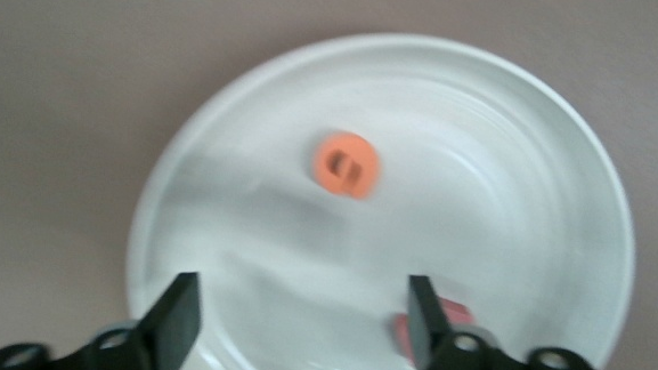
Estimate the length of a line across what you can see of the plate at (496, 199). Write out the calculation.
Physical span ≈ 19.8 cm
Edges: (128, 260), (617, 177)
Apparent span = √((617 − 128)² + (260 − 177)²) = 496 px
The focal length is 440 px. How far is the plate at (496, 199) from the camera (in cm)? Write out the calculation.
Distance = focal length × physical span / apparent span = 440 × 19.8 / 496 = 17.6 cm
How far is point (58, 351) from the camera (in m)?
0.203
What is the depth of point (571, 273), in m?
0.188
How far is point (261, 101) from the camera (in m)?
0.170
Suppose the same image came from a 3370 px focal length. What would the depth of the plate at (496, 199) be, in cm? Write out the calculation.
Distance = focal length × physical span / apparent span = 3370 × 19.8 / 496 = 134.5 cm
